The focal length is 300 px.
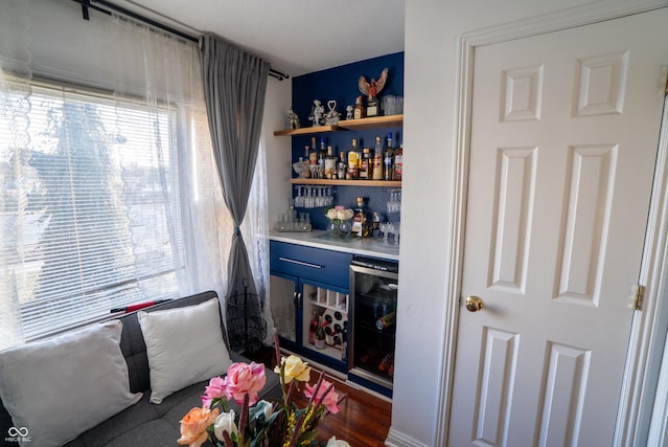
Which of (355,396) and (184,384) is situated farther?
(355,396)

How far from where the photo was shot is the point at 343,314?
2436 mm

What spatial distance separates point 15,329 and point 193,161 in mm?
1238

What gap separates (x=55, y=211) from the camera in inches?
59.3

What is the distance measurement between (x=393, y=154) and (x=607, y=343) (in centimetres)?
158

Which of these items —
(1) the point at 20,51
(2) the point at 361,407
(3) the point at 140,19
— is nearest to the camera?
(1) the point at 20,51

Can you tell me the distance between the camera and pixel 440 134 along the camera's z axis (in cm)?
138

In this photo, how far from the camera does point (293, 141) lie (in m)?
2.80

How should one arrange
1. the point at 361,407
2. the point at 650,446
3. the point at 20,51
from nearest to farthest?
the point at 650,446, the point at 20,51, the point at 361,407

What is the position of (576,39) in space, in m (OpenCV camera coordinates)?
(0.91, -0.69, 1.10)

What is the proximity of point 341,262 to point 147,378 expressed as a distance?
4.17 feet

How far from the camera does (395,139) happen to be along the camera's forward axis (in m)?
2.29

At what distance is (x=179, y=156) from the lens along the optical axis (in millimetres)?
1899

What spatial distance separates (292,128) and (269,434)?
233cm

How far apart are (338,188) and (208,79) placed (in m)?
1.29

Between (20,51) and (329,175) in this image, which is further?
(329,175)

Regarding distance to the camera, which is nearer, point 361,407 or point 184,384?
point 184,384

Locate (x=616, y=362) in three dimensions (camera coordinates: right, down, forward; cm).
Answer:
(109, 54, 115)

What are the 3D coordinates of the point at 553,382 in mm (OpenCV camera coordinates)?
(940, 680, 1266)

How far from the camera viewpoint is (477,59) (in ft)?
4.19

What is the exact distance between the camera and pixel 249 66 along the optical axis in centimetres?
218

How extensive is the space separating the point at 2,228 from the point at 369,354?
2219 millimetres

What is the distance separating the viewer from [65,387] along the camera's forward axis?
1179 mm
